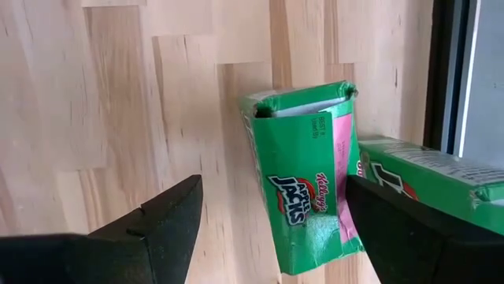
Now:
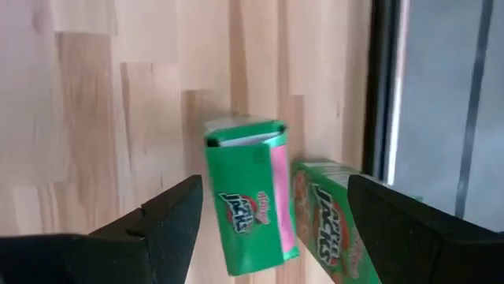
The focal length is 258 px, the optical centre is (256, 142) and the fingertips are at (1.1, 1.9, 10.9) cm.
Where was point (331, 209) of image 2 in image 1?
[401, 193]
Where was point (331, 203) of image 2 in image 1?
[399, 185]
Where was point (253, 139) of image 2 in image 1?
[313, 106]
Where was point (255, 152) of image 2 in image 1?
[315, 123]
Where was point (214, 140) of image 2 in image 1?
[267, 108]
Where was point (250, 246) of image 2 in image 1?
[307, 239]
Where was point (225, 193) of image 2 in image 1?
[278, 176]
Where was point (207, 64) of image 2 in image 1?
[245, 32]
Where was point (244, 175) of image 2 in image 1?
[301, 153]
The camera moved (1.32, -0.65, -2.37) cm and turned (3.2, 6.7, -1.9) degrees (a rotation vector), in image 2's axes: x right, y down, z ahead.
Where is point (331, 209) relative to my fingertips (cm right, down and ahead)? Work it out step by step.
In image 1: (401, 193)
Lens distortion: small
Corrected for the turn = (401, 193) rotated by (-3.2, -6.7, 1.9) degrees = (363, 209)
Disparity in x = 363 - 331 = 32 px
Pixels from centre = 363 - 256 = 107 px
Depth = (focal length * move right - pixels from centre * move ahead) / disparity = (258 * 1.32 - 107 * (-2.37)) / 32 = (340.56 - (-253.59)) / 32 = 594.15 / 32 = 18.6 cm
Right of the camera = (x - centre x) * depth / focal length = (331 - 256) * 18.6 / 258 = 5.4 cm
Down from the camera = (y - centre y) * depth / focal length = (209 - 142) * 18.6 / 258 = 4.8 cm
Offset = (right, down, depth) - fingertips = (5.4, 4.8, 18.6) - (1.1, 1.9, 10.9) = (4.3, 2.9, 7.7) cm
Between the fingers? no
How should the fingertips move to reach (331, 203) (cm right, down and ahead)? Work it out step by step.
In image 1: (399, 185)
Lens distortion: small
Corrected for the turn = (399, 185) rotated by (-3.2, -6.7, 1.9) degrees = (361, 201)
Disparity in x = 361 - 331 = 30 px
Pixels from centre = 361 - 256 = 105 px
Depth = (focal length * move right - pixels from centre * move ahead) / disparity = (258 * 1.32 - 105 * (-2.37)) / 30 = (340.56 - (-248.85)) / 30 = 589.41 / 30 = 19.6 cm
Right of the camera = (x - centre x) * depth / focal length = (331 - 256) * 19.6 / 258 = 5.7 cm
Down from the camera = (y - centre y) * depth / focal length = (203 - 142) * 19.6 / 258 = 4.6 cm
Offset = (right, down, depth) - fingertips = (5.7, 4.6, 19.6) - (1.1, 1.9, 10.9) = (4.6, 2.7, 8.7) cm
Between the fingers? no
